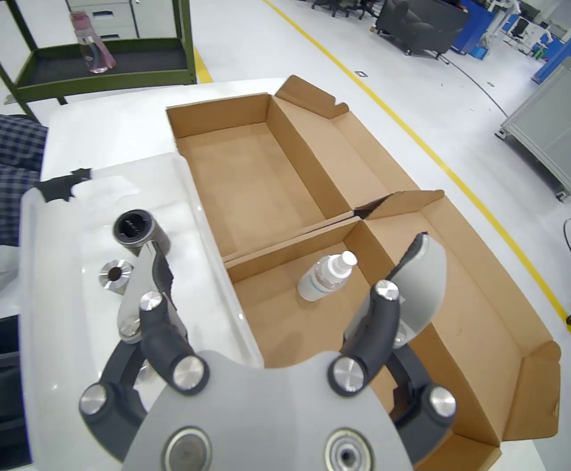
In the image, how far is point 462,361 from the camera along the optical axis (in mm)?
240

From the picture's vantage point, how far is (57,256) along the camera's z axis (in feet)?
0.892

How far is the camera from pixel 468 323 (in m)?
0.289

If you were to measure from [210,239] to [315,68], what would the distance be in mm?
2229

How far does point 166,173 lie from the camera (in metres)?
0.297

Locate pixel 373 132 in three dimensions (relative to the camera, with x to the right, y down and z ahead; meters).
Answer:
(0.680, -0.681, 1.507)

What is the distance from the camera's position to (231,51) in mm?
1839

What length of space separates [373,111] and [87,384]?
6.690ft

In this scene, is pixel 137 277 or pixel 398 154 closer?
pixel 137 277

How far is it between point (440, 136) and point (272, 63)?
154.1cm

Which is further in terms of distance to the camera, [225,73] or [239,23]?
[239,23]

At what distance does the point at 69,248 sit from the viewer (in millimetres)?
294

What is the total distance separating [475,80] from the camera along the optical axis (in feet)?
7.774

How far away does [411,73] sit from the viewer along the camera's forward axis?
2.148 m

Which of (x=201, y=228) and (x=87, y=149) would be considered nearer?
(x=201, y=228)

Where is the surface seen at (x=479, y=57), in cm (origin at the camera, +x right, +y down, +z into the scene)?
(312.6, -262.7, 290.9)

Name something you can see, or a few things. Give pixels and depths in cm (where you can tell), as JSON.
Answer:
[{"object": "metal ring", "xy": [116, 274]}, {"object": "black bushing", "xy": [133, 229], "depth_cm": 27.7}, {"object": "white bottle", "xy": [324, 276], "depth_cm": 22.8}, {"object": "clear tray", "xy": [196, 210]}]

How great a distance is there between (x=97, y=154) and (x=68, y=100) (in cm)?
140.4
